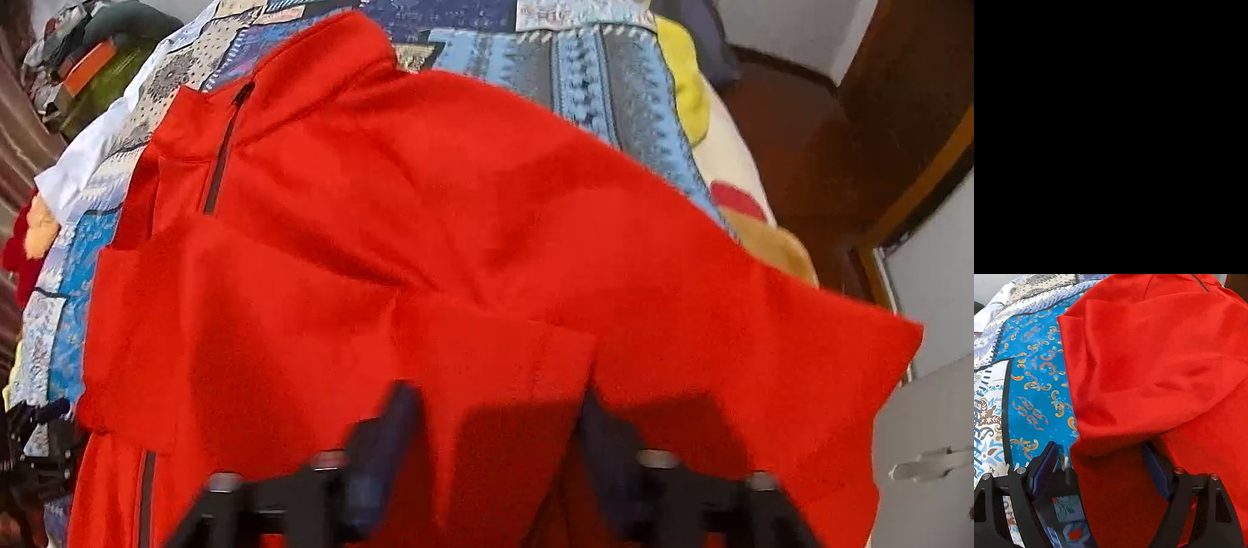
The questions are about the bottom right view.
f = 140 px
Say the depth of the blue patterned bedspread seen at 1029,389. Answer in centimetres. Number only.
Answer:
12.9
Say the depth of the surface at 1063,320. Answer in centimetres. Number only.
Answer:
15.6
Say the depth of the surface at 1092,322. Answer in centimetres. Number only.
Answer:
13.2
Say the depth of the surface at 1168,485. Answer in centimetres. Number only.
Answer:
6.7
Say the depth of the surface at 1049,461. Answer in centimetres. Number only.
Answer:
8.8
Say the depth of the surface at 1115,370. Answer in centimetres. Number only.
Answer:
13.0
